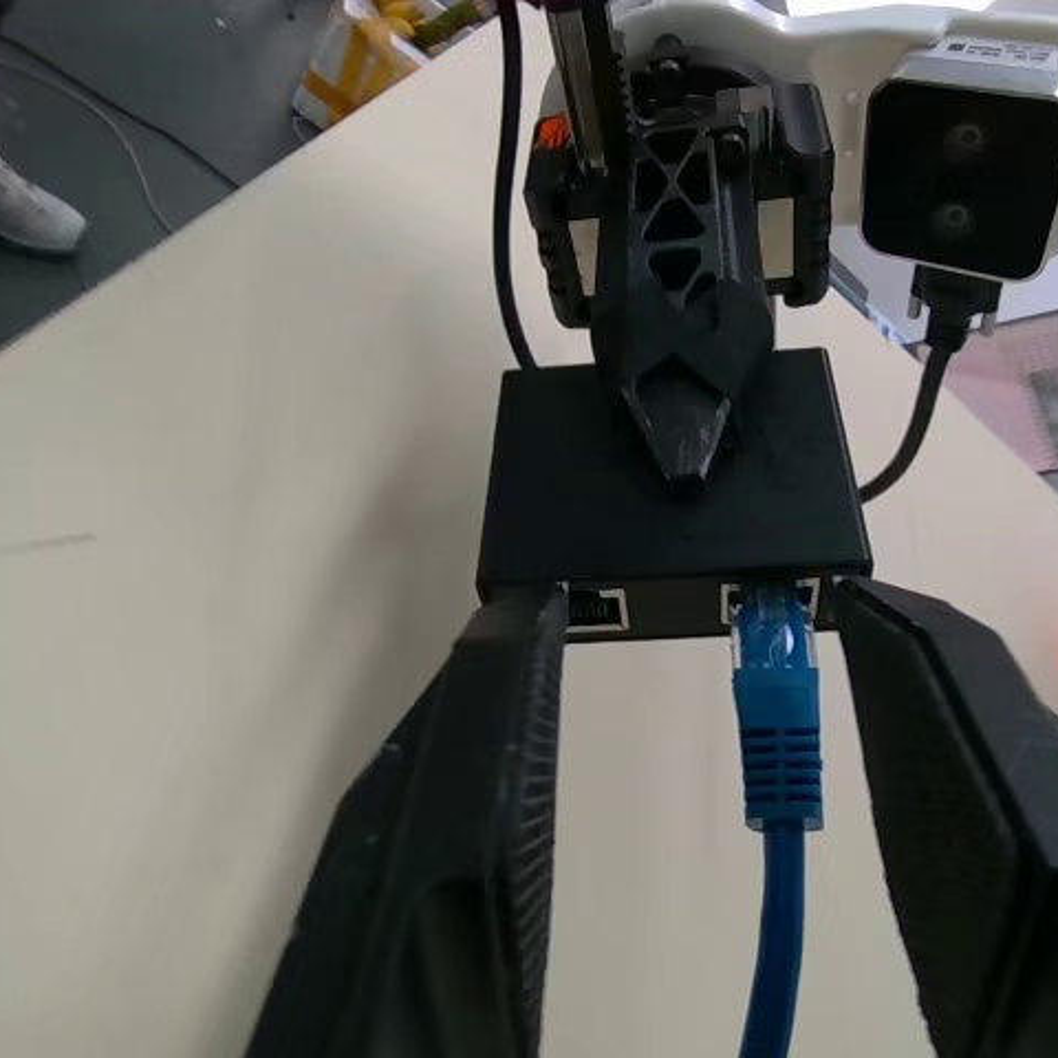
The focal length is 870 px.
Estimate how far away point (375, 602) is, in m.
0.252
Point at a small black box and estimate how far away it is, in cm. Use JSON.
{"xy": [585, 516], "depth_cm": 11.7}
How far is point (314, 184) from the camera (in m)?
0.340
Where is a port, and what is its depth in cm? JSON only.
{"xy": [594, 607], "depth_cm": 12.3}
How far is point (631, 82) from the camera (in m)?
0.158
